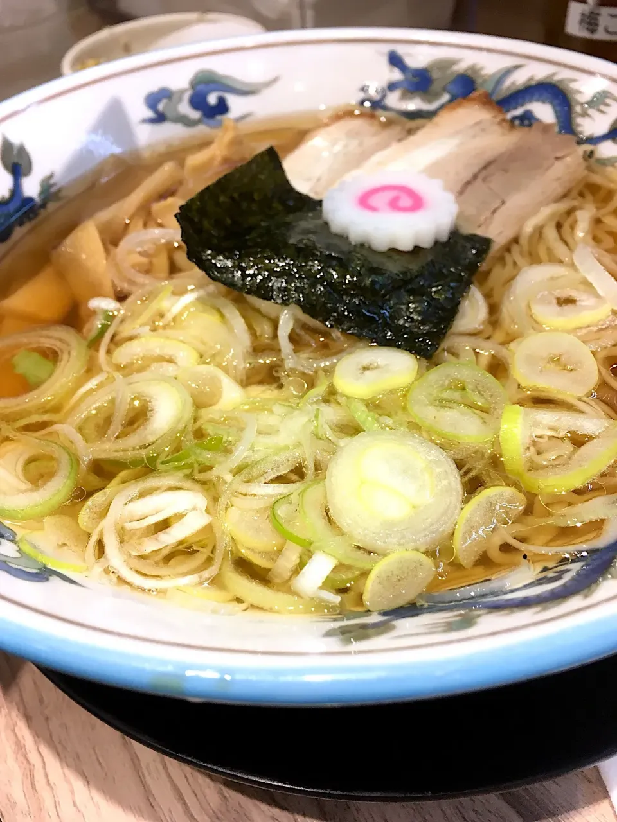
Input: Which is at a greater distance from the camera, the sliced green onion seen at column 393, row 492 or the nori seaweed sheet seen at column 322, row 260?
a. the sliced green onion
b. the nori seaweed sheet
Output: b
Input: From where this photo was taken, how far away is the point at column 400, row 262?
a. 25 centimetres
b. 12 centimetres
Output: a
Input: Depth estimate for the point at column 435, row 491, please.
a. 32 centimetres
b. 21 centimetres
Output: b
